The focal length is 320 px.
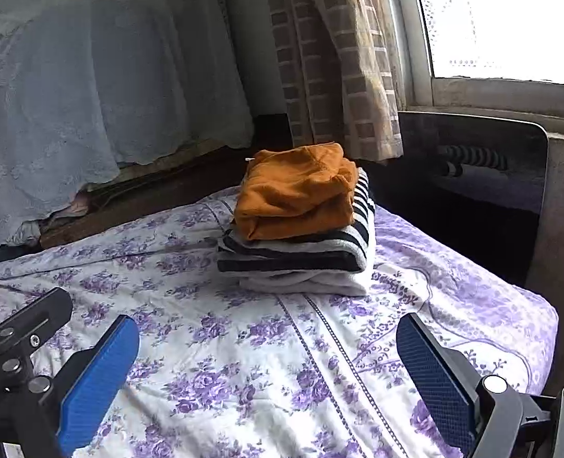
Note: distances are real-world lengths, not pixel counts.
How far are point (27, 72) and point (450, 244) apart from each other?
119.4cm

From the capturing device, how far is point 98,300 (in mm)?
445

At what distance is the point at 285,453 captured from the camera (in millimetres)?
210

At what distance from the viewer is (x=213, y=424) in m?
0.24

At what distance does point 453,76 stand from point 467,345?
2.144 feet

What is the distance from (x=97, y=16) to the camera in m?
0.63

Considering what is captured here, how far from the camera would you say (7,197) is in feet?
2.08

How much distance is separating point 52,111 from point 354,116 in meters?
0.74

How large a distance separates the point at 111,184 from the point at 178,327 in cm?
58.3

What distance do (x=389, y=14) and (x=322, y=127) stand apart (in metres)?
0.34

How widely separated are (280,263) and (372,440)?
0.24 metres

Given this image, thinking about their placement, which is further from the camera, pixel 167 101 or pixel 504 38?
pixel 167 101

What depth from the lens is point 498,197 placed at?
0.66 m

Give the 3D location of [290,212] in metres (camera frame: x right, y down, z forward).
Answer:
(0.010, -0.019, 0.373)

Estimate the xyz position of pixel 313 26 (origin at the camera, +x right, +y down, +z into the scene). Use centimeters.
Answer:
(6.9, -41.7, 56.8)

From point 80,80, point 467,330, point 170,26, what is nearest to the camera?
point 467,330

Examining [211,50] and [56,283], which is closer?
[56,283]

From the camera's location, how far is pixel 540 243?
0.46 meters

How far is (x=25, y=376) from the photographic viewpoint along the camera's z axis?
7.0 centimetres

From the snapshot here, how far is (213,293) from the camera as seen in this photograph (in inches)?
17.29

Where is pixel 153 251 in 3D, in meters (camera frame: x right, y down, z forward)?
(-0.233, 0.042, 0.553)

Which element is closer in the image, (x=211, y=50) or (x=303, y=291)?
(x=303, y=291)

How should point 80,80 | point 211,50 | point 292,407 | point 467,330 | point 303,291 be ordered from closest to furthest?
1. point 292,407
2. point 467,330
3. point 303,291
4. point 80,80
5. point 211,50
